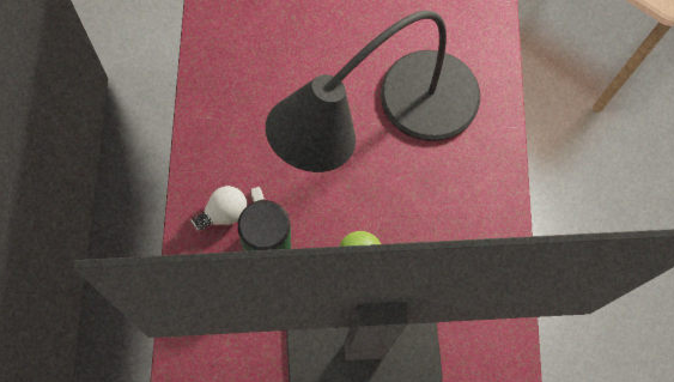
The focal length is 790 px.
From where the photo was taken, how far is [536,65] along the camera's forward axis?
7.318 feet

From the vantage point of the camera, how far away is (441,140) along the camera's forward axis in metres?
1.255

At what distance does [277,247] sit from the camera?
1.079 m

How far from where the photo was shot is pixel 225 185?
1218mm

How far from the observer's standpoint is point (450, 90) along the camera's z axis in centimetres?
127.2

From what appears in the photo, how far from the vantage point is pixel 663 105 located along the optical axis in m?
2.203

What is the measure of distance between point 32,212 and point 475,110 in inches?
35.97

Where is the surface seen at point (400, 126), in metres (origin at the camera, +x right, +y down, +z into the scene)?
(0.099, -0.102, 1.250)

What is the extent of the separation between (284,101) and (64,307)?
108.1 cm

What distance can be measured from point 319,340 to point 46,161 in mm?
840

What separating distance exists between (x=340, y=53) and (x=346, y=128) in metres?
0.391

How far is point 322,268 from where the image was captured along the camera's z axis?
0.726 metres

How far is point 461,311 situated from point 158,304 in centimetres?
37.3

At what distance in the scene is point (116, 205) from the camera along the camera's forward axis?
6.671 feet

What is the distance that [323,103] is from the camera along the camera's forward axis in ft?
2.967

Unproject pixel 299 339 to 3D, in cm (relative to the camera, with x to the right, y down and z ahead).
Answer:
(-5.4, 21.5, 113.1)

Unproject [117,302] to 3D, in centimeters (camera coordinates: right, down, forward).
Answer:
(-22.7, 11.5, 80.0)
